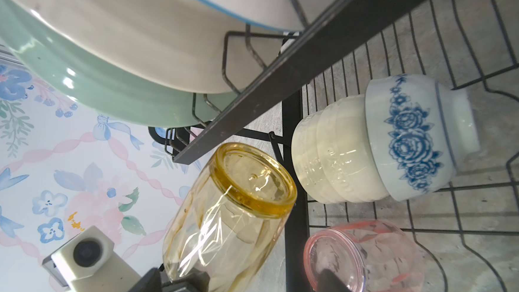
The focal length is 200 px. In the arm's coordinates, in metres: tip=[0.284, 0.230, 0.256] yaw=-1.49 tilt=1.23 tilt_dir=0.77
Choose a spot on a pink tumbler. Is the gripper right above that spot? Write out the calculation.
Pink tumbler: at (367, 262)
Going straight down, the gripper lands at: (436, 258)
Error right in the image ≈ -0.015 m
Error up in the image ≈ 0.000 m
Image right, in the arm's axes = (cos(yaw), sin(yaw)) = (cos(-1.49), sin(-1.49)) = (0.081, -0.997)
Image up, in the arm's axes = (-sin(yaw), cos(yaw)) = (0.997, 0.081)
Move = error right * image right + error up * image up = -0.015 * (0.081, -0.997) + 0.000 * (0.997, 0.081) = (-0.001, 0.015) m
New position = tip + move = (0.284, 0.230) + (-0.001, 0.015) = (0.283, 0.245) m
Length of the move = sqrt((-0.001)^2 + 0.015^2) = 0.015 m
Lined up (within 0.02 m)? 0.015 < 0.02, so yes
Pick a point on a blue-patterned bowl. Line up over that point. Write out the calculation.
Blue-patterned bowl: at (413, 138)
Going straight down, the gripper lands at: (436, 258)
Error right in the image ≈ 0.042 m (as if seen from straight overhead; perspective puts the point's pixel left of the landing spot)
Error up in the image ≈ 0.084 m
Image right, in the arm's axes = (cos(yaw), sin(yaw)) = (cos(-1.49), sin(-1.49)) = (0.081, -0.997)
Image up, in the arm's axes = (-sin(yaw), cos(yaw)) = (0.997, 0.081)
Move = error right * image right + error up * image up = 0.042 * (0.081, -0.997) + 0.084 * (0.997, 0.081) = (0.087, -0.035) m
New position = tip + move = (0.284, 0.230) + (0.087, -0.035) = (0.371, 0.195) m
Length of the move = sqrt(0.087^2 + (-0.035)^2) = 0.094 m
Already lined up (within 0.02 m)? 0.094 >= 0.02, so no
